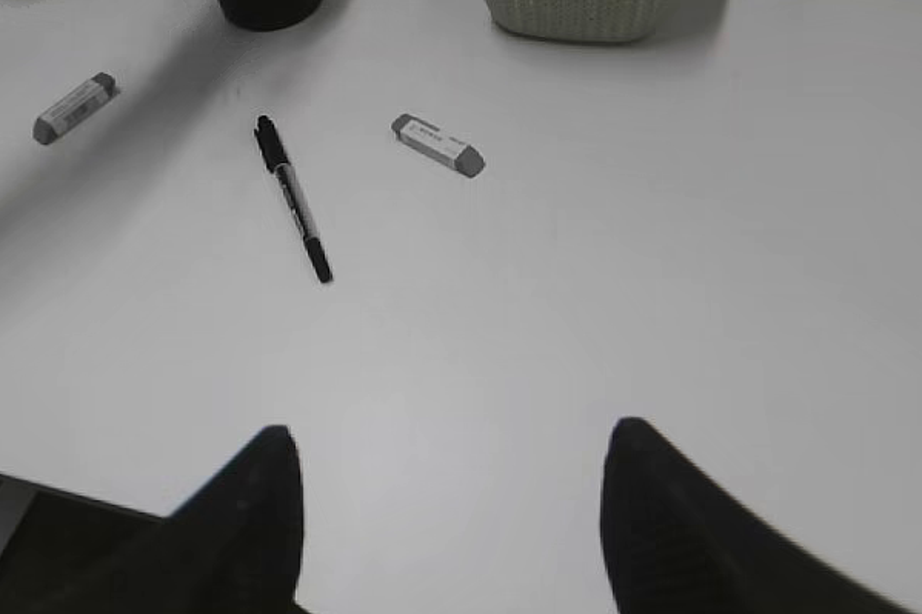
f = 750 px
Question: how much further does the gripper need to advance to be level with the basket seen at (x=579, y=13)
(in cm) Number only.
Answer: 42

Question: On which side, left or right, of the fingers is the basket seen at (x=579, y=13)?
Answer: right

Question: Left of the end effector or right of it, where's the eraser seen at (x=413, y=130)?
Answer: left

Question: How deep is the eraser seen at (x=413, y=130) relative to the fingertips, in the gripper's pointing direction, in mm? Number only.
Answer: 379

